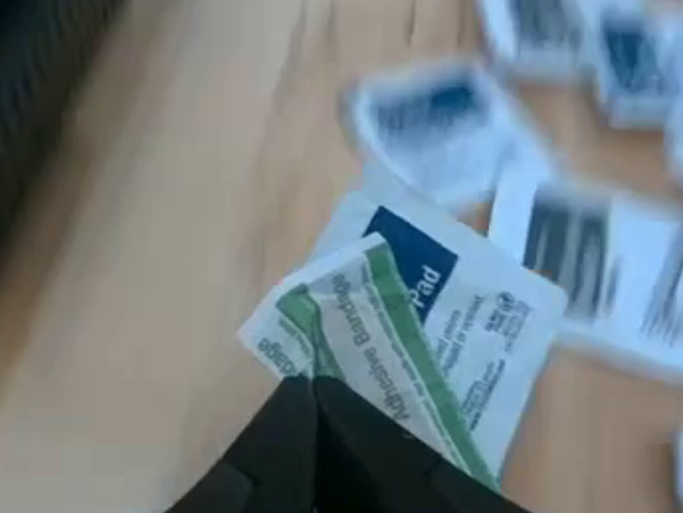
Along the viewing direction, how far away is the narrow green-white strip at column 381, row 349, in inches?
Approximately 4.9 inches.
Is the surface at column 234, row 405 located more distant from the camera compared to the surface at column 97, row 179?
No.
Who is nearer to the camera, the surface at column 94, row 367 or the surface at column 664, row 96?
The surface at column 94, row 367.
